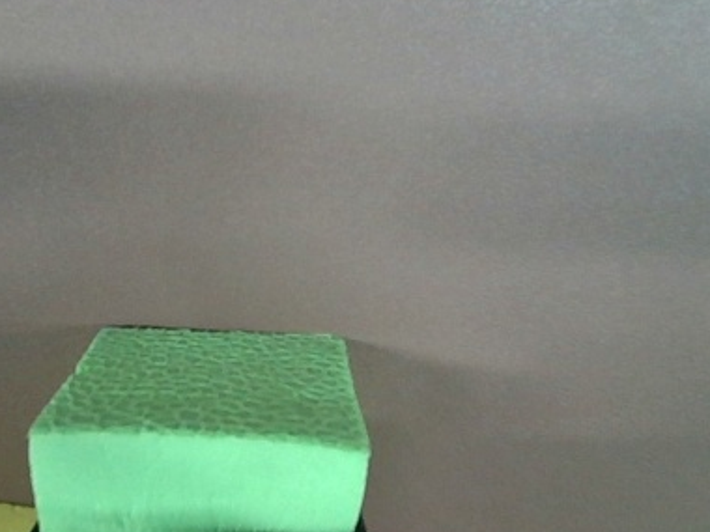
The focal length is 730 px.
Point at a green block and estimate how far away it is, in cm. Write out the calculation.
Pixel: (198, 456)
Edge pixels: (40, 516), (357, 516)
Span in pixels = 357 - 40 = 317 px
Actual span ≈ 5.5 cm
Distance = focal length × actual span / span in pixels = 730 × 5.5 / 317 = 12.7 cm
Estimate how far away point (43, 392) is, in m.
0.19
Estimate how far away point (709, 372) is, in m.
0.17
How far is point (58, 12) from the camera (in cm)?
16.0
